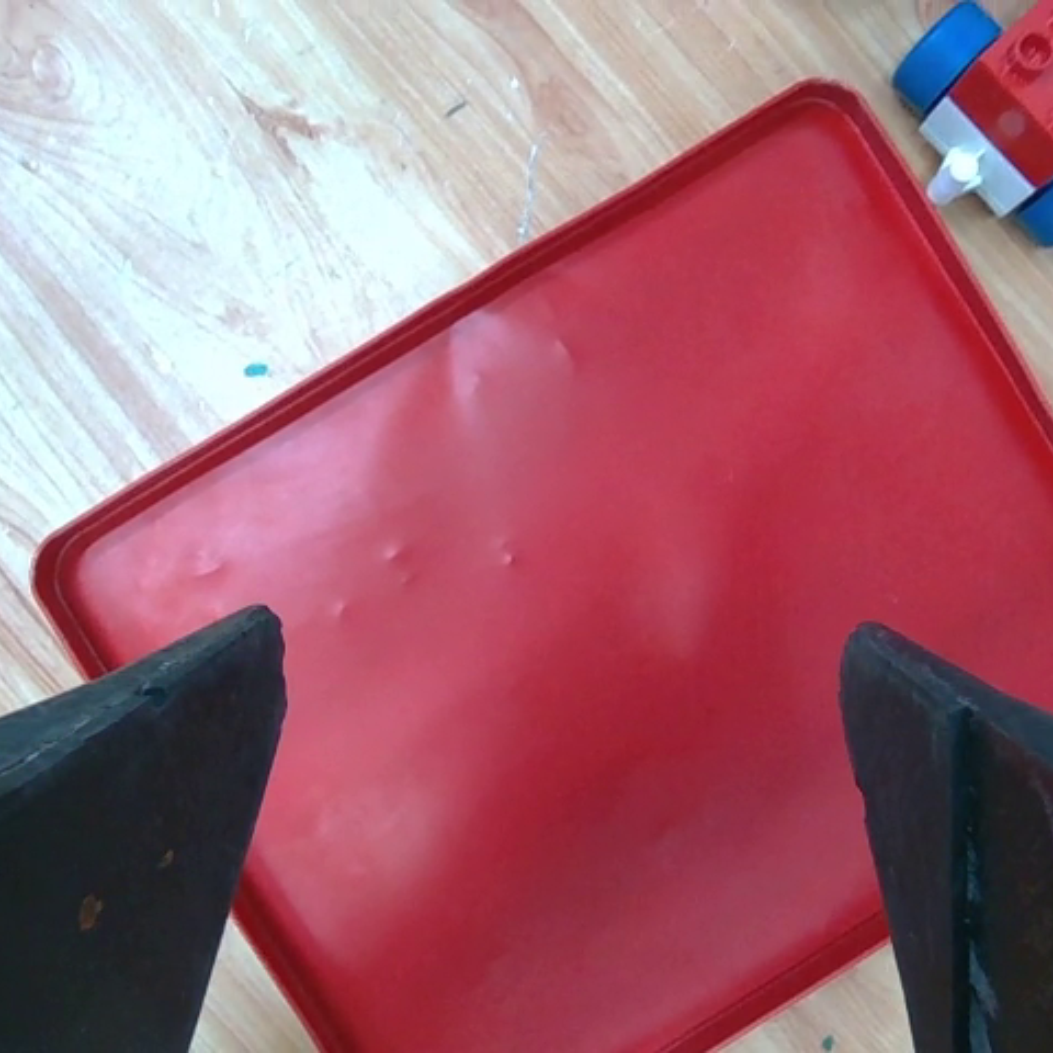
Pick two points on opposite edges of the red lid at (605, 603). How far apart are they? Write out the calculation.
Actual size ~ 20.3 cm
Opposite edges: (428, 310), (829, 972)
Size in the image = sqrt((829 - 428)**2 + (972 - 310)**2) = 774 px
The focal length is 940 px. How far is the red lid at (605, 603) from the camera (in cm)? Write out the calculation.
Depth = focal length * actual size / size in the image = 940 * 20.3 / 774 = 24.7 cm
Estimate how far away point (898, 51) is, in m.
0.25
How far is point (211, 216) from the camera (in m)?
0.25
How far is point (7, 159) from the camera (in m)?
0.25
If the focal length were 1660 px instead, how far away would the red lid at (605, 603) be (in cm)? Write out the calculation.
Depth = focal length * actual size / size in the image = 1660 * 20.3 / 774 = 43.5 cm
